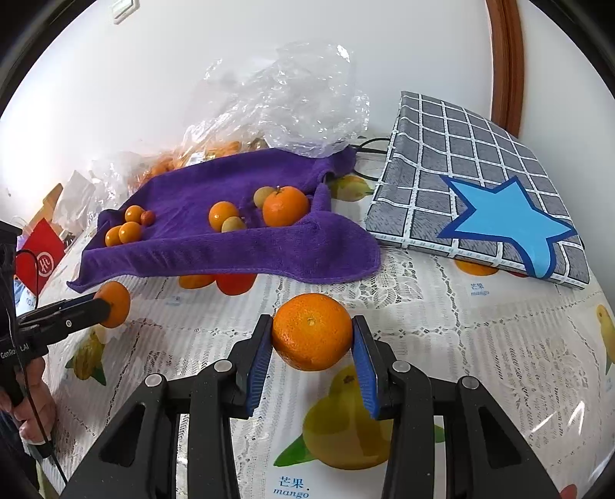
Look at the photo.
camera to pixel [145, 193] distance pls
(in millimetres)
331 mm
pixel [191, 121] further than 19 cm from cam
yes
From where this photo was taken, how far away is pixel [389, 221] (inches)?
7.0 in
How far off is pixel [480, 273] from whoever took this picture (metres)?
0.150 m
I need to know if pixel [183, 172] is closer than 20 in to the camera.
yes
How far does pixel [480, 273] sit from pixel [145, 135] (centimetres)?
72.4 cm
